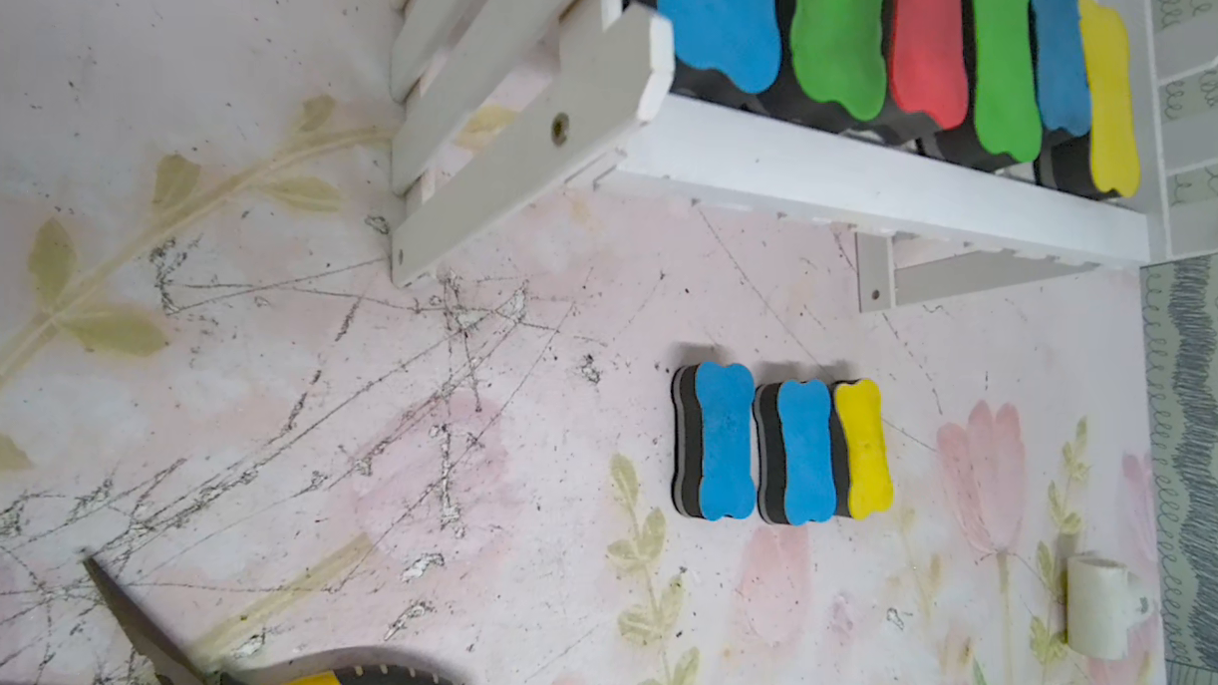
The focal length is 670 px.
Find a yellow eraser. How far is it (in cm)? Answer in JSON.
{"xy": [860, 464], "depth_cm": 37.0}
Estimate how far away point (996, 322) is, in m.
0.481
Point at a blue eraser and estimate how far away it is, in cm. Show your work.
Location: (714, 489)
Endpoints: (677, 441), (751, 441)
Span in pixels = 751 - 677 = 74 px
Actual span ≈ 3.8 cm
Depth = focal length × actual span / span in pixels = 670 × 3.8 / 74 = 34.4 cm
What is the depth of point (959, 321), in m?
0.460
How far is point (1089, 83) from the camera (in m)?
0.249
